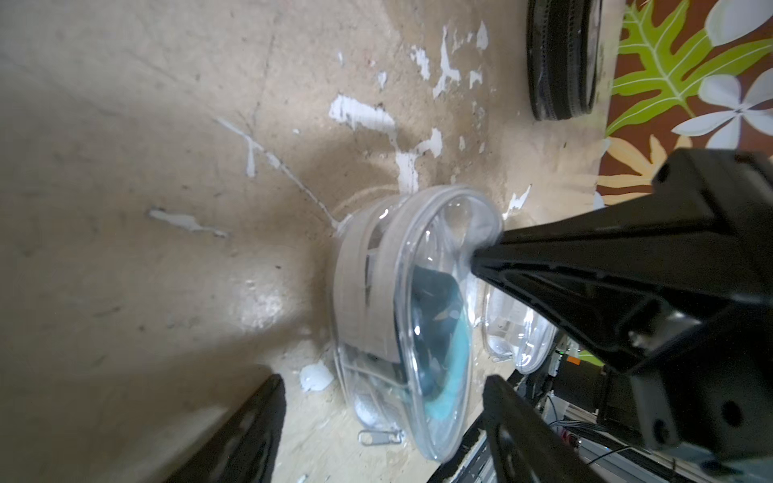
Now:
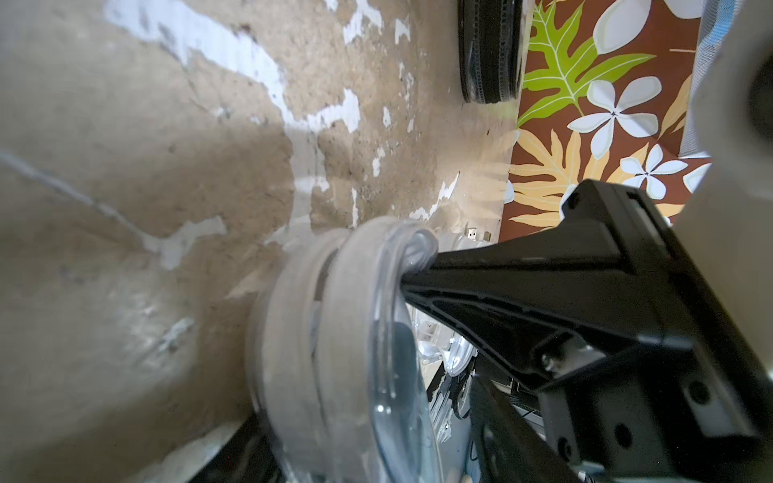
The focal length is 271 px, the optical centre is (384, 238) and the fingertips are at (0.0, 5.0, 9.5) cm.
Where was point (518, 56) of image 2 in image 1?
[588, 72]
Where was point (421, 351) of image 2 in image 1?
[490, 346]
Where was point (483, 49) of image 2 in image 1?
[551, 71]
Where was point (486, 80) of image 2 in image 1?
[556, 99]
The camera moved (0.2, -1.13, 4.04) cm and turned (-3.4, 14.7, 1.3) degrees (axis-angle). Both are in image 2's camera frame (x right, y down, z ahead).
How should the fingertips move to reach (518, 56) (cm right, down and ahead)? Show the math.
Match in image 1: (588, 72)
Lens distortion: small
Corrected for the turn = (588, 72) rotated by (3.4, -14.7, -1.3) degrees = (497, 71)
Parallax in x = 497 - 518 = -21 px
Pixels from centre = 497 - 384 = 113 px
Depth = (focal length * move right - pixels from centre * move ahead) / parallax = (271 * 0.2 - 113 * 4.04) / (-21) = (54.2 - 456.52) / (-21) = -402.32 / (-21) = 19.2 cm
Right of the camera ~ 9.5 cm
Down from the camera ~ -12.1 cm
Offset = (right, down, depth) - fingertips = (9.5, -12.1, 19.2) - (0.0, 5.0, 9.5) = (9.5, -17.1, 9.7) cm
Between the fingers? no
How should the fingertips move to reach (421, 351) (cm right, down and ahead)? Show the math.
Match in image 1: (490, 346)
Lens distortion: small
Corrected for the turn = (490, 346) rotated by (3.4, -14.7, -1.3) degrees = (416, 320)
Parallax in y = 320 - 351 = -31 px
Pixels from centre = 320 - 238 = 82 px
Depth = (focal length * move down - pixels from centre * move ahead) / parallax = (271 * (-1.13) - 82 * 4.04) / (-31) = (-306.23 - 331.28) / (-31) = -637.51 / (-31) = 20.6 cm
Right of the camera ~ 2.8 cm
Down from the camera ~ 8.0 cm
Offset = (right, down, depth) - fingertips = (2.8, 8.0, 20.6) - (0.0, 5.0, 9.5) = (2.8, 3.0, 11.1) cm
Between the fingers? no
